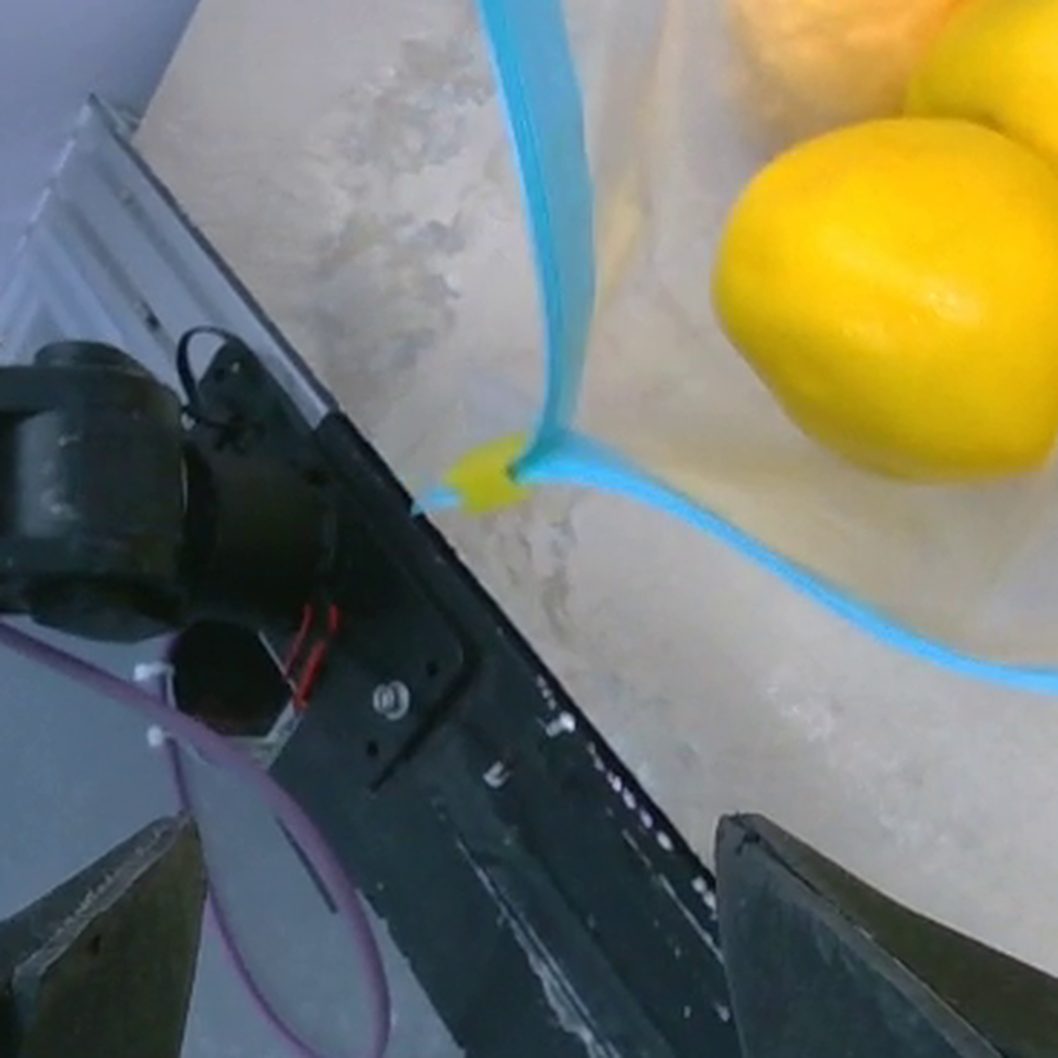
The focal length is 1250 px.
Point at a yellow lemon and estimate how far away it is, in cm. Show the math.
Location: (912, 306)
Edges: (836, 451), (983, 129)
Size in pixels = sqrt((983 - 836)**2 + (451 - 129)**2) = 354 px
Physical size ~ 6.7 cm
Depth = focal length * physical size / size in pixels = 1250 * 6.7 / 354 = 23.7 cm
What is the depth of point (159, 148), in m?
0.600
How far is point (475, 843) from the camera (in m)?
0.431
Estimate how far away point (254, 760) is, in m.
0.510
